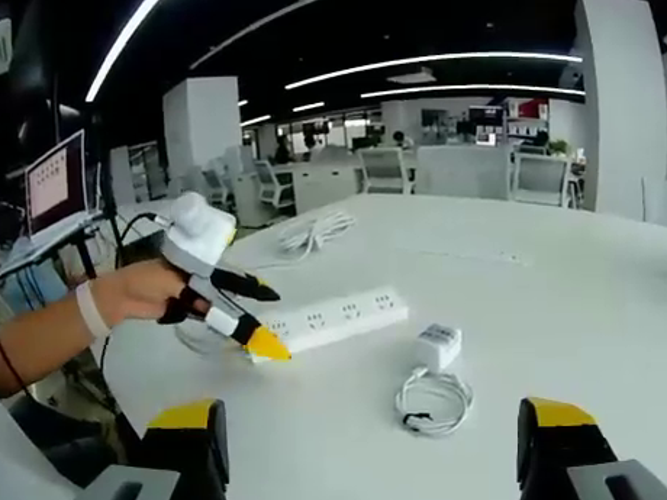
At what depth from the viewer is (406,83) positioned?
15.897 ft

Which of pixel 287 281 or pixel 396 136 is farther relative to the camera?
pixel 396 136

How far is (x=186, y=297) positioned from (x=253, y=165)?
12.921 feet

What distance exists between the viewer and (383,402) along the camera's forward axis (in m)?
0.256

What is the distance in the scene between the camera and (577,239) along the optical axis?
0.560m

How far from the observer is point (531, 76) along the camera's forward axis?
399.1 centimetres

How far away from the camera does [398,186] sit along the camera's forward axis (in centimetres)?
264.9

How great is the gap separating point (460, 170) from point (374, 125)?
432.9 centimetres

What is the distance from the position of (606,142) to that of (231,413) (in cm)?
275.5

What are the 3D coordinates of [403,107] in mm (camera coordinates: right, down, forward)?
(1210, -2634, 5095)

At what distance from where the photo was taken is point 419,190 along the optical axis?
1396 mm

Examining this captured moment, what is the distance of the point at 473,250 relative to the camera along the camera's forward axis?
0.569m

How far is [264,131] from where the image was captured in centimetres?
549.6

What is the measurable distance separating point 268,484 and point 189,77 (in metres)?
5.640

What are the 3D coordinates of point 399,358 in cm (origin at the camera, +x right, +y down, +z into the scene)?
(7.0, 11.7, 30.9)

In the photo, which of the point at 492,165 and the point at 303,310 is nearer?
the point at 303,310

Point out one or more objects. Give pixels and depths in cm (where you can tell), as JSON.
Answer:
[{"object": "charger", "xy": [440, 347], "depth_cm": 26.6}, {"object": "power strip", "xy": [332, 319], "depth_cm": 36.1}, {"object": "laptop", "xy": [57, 186]}]
